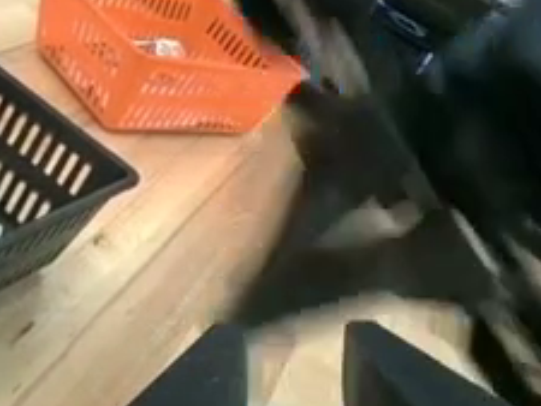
Operator: Need depth of the spot at pixel (78,265) from the camera. In millimeters, please.
Robot: 342 mm.
Operator: Given 100 mm, is the spot at pixel (349,135) nearer the camera than that?
Robot: No.
Operator: The spot at pixel (191,207) and the spot at pixel (246,121): which one is nearer to the camera?
Robot: The spot at pixel (191,207).
Operator: Tell me the distance from the viewpoint to the spot at pixel (176,157). In millimeters, please.
Robot: 468 mm.
Operator: Depth to the spot at pixel (205,212), please. In millimeters, please.
Robot: 432 mm.
Operator: What distance separates the spot at pixel (494,162) from the camera (millimeters)?
Robot: 207 mm.
